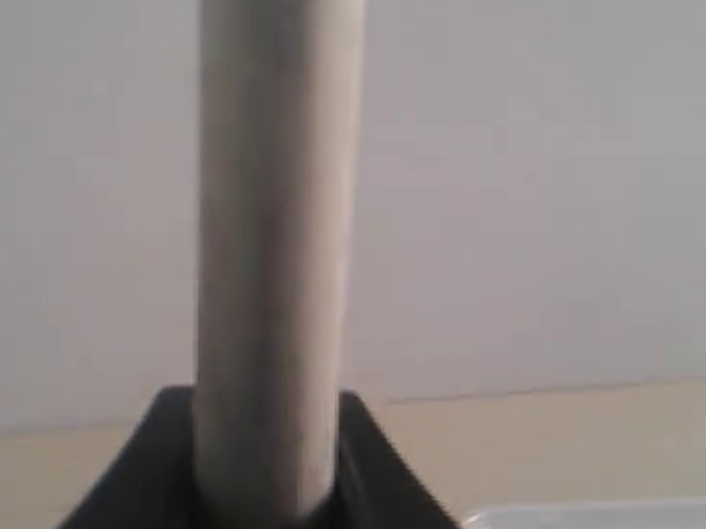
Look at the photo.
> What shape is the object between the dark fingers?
It is a long, straight cylinder.
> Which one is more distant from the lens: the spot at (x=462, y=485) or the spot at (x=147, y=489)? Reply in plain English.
It would be the spot at (x=462, y=485).
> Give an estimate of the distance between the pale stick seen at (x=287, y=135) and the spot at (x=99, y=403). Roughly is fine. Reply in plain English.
It's about 59 cm.
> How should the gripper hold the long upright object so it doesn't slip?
Firmly, with even pressure on both sides.
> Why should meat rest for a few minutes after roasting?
Resting helps the meat keep its juices when it is sliced.
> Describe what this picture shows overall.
A pale, blurry cylinder stands upright close to the camera, with dark gripper fingers around its lower part. Behind it are a plain light wall and a tan surface. The edge of a whitish object shows at the bottom right.
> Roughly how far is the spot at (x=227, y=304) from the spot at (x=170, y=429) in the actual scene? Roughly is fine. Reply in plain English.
3 cm
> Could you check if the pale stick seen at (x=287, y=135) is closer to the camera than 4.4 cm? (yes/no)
No.
